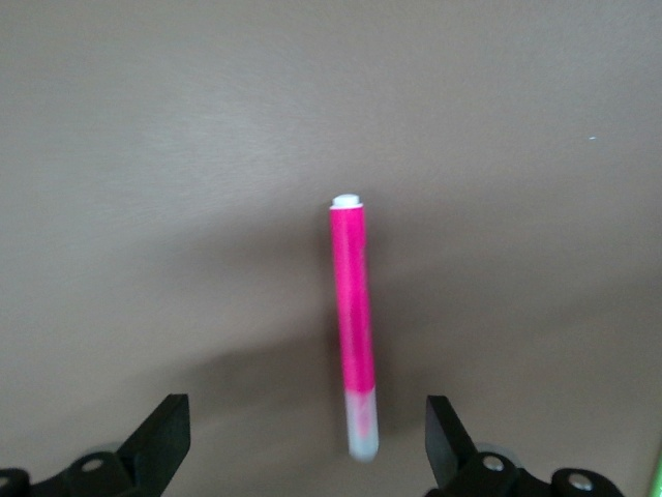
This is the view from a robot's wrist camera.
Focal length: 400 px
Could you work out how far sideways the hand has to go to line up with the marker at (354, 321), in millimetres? right: 20
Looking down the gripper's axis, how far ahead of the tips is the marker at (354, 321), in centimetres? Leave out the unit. 2.4
